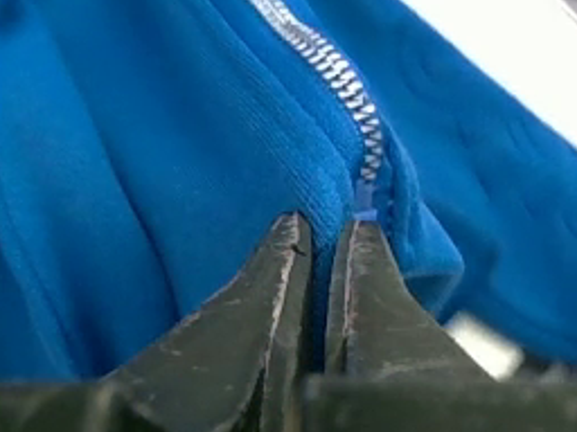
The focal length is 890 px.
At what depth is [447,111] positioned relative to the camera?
0.55 m

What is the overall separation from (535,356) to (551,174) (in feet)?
0.38

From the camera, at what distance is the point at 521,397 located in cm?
3.5

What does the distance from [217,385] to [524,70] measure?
2.082 ft

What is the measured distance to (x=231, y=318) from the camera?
3.96 inches

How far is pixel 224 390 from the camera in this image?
0.08 m

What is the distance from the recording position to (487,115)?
1.822 ft

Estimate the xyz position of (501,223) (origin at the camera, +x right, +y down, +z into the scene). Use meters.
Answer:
(0.134, 0.005, 0.550)

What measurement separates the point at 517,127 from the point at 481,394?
1.790ft

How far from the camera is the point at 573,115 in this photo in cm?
67.1

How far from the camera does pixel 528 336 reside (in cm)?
53.1

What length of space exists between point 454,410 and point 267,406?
0.05m

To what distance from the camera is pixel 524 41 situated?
0.70 metres

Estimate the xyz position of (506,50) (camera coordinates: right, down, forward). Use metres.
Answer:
(0.172, -0.130, 0.679)

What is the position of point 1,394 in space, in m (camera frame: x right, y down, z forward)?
(-0.011, 0.007, 0.037)

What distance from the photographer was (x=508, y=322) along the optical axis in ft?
1.74
